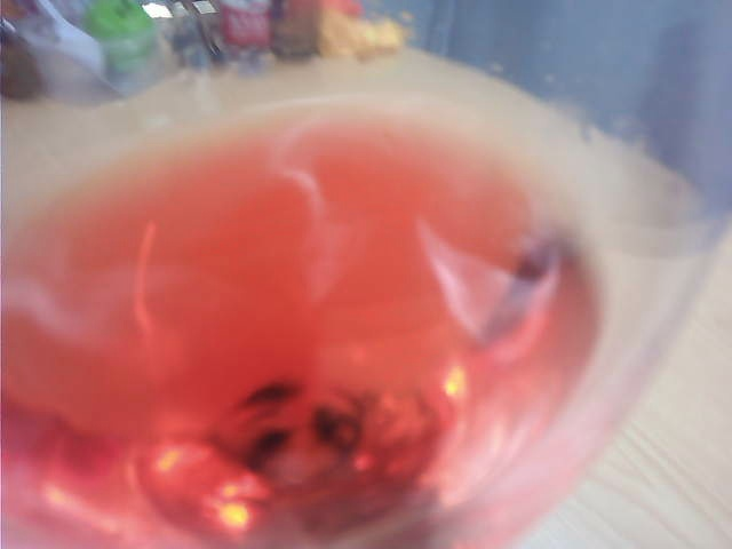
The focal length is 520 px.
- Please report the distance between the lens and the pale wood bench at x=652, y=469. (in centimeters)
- Approx. 28.4 cm
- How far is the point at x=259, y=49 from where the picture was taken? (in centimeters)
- Approx. 74.3 cm
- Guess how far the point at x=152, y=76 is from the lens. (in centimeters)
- Approx. 67.4 cm
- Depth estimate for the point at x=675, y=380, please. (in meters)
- Approx. 0.337 m
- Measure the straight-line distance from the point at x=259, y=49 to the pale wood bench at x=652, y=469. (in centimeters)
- Approx. 70.0 cm
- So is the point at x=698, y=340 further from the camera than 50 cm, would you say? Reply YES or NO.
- NO
